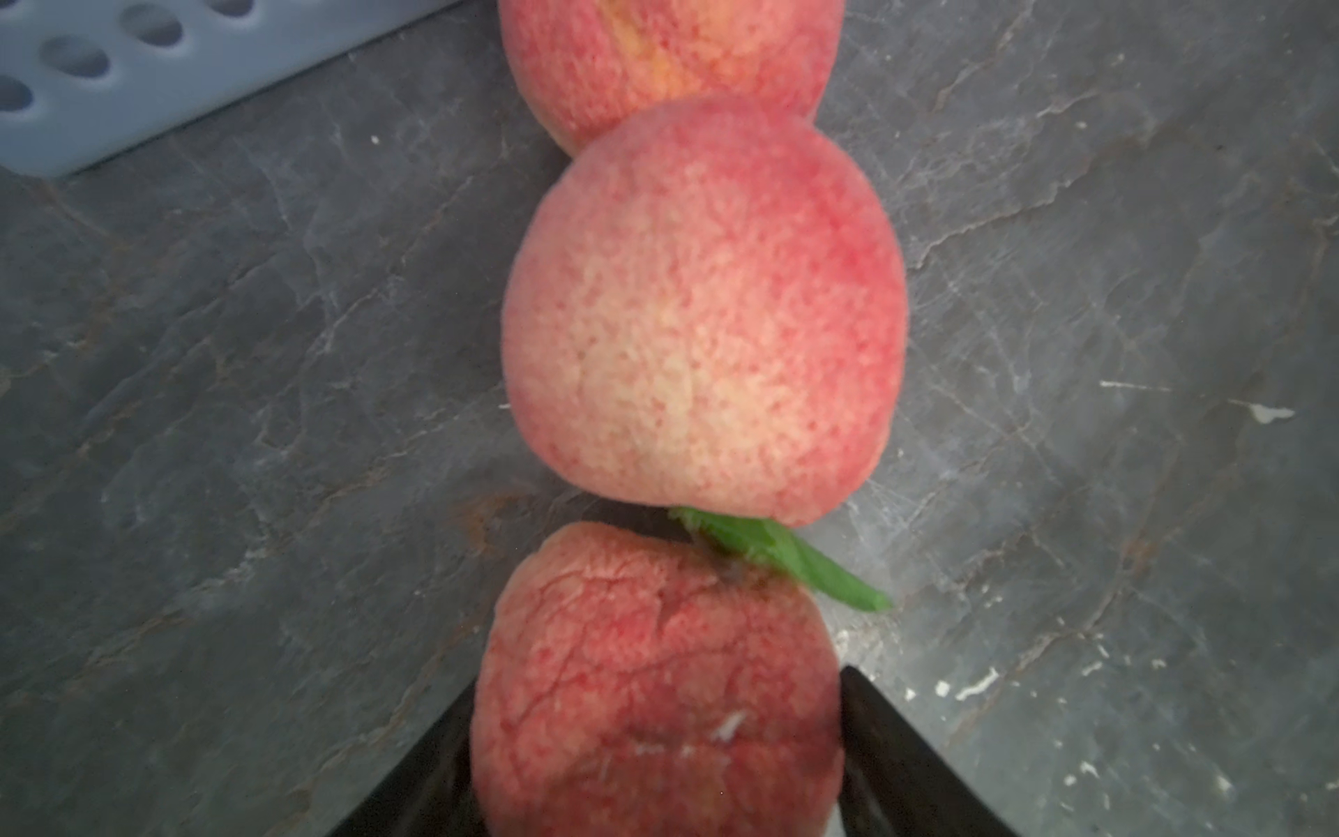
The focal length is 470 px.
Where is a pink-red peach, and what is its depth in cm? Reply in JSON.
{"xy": [602, 59], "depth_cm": 7.8}
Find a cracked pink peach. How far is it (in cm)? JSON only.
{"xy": [657, 699], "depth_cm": 6.9}
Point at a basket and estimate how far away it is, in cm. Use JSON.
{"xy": [109, 68], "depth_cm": 9.3}
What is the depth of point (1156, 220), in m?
0.146
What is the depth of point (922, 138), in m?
0.138
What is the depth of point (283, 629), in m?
0.107
